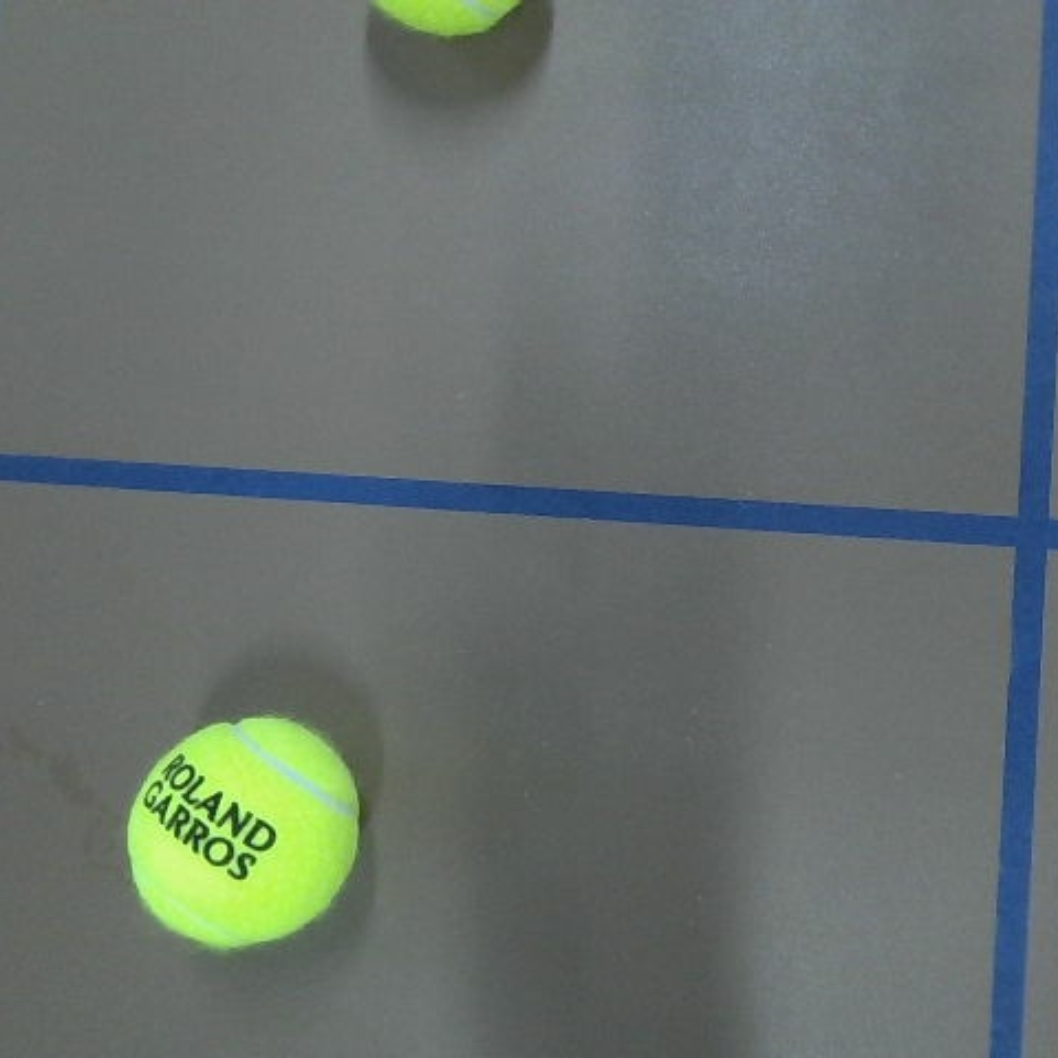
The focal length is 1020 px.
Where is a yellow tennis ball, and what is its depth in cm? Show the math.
Position in the image: (241, 832)
Edges: (226, 724), (262, 939)
Apparent size = sqrt((262 - 226)**2 + (939 - 724)**2) = 218 px
Physical size ~ 6.5 cm
Distance from the camera = focal length * physical size / apparent size = 1020 * 6.5 / 218 = 30.4 cm
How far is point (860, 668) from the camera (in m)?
0.340
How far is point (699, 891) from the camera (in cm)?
34.1
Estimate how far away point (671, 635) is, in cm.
34.8
